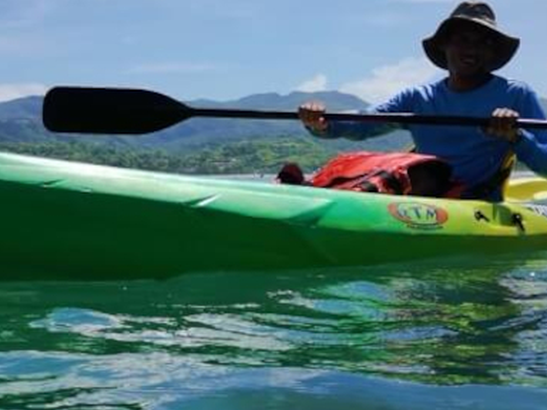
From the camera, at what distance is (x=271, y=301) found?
440 centimetres

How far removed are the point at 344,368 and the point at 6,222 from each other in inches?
88.4

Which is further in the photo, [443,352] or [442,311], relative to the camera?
[442,311]

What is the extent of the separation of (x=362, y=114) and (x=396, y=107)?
2.81ft

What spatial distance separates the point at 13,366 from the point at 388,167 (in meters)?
3.60

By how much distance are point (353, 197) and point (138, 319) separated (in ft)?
6.62

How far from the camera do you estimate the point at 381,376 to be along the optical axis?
116 inches

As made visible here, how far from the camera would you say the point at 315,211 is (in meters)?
5.30

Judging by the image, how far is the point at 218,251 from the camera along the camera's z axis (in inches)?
194

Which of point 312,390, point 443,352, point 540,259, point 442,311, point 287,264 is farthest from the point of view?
point 540,259

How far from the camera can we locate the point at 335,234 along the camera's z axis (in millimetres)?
5267

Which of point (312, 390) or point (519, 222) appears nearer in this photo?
point (312, 390)

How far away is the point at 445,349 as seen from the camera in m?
3.38

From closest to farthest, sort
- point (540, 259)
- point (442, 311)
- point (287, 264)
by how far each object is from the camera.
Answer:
point (442, 311) → point (287, 264) → point (540, 259)

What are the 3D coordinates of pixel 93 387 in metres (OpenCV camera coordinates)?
(-0.55, 0.56, 2.78)

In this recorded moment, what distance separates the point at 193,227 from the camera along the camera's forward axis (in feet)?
16.0

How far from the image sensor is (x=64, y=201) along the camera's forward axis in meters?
4.66

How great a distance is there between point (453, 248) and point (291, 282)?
1363mm

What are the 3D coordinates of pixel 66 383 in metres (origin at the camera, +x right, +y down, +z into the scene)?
(-0.64, 0.55, 2.82)

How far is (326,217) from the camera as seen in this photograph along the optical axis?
17.4 ft

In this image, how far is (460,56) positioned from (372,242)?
2.10 meters

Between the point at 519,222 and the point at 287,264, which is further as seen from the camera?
the point at 519,222

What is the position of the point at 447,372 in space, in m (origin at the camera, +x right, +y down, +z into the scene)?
(0.57, 0.55, 3.01)
